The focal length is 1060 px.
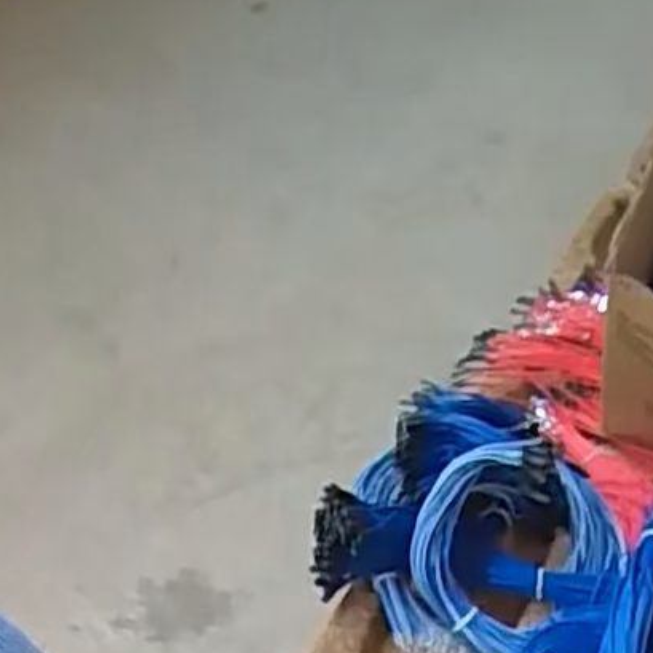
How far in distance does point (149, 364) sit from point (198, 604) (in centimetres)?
40.8

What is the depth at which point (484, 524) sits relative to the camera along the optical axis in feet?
3.539

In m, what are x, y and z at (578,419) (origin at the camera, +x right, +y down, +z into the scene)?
(0.295, 0.109, 1.246)

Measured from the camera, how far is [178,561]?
1280 millimetres

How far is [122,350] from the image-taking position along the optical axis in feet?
5.033

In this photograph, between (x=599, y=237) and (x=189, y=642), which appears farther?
(x=599, y=237)

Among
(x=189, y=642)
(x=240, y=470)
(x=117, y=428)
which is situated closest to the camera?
(x=189, y=642)

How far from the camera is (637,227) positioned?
49.35 inches

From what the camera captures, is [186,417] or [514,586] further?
[186,417]

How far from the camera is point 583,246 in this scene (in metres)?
1.412

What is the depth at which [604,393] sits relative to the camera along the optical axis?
123.7 centimetres

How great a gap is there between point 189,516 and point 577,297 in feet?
1.885

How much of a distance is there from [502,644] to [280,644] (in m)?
0.277

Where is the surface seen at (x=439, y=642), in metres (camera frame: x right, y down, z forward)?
(0.109, 0.304, 1.012)

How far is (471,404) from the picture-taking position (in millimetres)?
1166

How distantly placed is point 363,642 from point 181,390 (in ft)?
1.718

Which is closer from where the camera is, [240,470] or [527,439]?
[527,439]

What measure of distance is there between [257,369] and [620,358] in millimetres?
494

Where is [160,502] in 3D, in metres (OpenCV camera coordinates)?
(-0.211, 0.223, 1.337)

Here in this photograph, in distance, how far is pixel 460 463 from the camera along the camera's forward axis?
42.82 inches

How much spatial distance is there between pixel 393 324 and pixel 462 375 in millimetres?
145

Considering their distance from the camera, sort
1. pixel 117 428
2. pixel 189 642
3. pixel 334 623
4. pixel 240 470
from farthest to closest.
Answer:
1. pixel 117 428
2. pixel 240 470
3. pixel 189 642
4. pixel 334 623

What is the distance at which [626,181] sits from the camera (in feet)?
4.748
